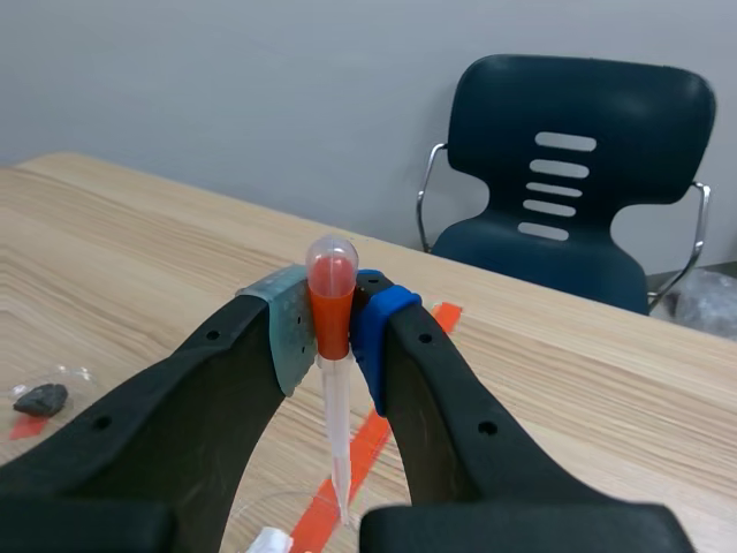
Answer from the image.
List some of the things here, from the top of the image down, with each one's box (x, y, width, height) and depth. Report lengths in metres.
1. dark blue chair: [417, 55, 298, 258], 0.856 m
2. clear plastic bag: [666, 270, 71, 71], 1.335 m
3. orange tape strip: [290, 302, 172, 251], 0.248 m
4. clear petri dish: [0, 365, 102, 97], 0.331 m
5. black rock: [13, 384, 55, 33], 0.303 m
6. orange tape strip: [9, 414, 39, 26], 0.305 m
7. clear petri dish: [220, 487, 140, 66], 0.260 m

